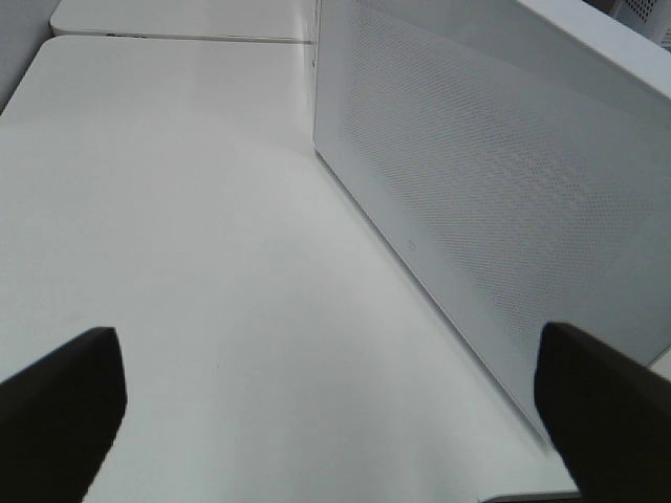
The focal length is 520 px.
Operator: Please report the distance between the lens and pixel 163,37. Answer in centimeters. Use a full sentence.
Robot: Looking through the camera, pixel 163,37 is about 68.4 centimeters away.
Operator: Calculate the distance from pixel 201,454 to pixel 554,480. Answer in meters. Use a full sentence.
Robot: Measured point to point, pixel 201,454 and pixel 554,480 are 0.229 meters apart.
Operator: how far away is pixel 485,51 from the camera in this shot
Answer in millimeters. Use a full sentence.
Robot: The camera is separated from pixel 485,51 by 286 millimeters.
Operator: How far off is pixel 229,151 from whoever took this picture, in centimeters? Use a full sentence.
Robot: The distance from the camera to pixel 229,151 is 54.0 centimeters.
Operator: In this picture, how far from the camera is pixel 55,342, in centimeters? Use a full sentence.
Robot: Looking through the camera, pixel 55,342 is about 38.9 centimeters away.
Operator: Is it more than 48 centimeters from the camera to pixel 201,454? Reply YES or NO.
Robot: NO
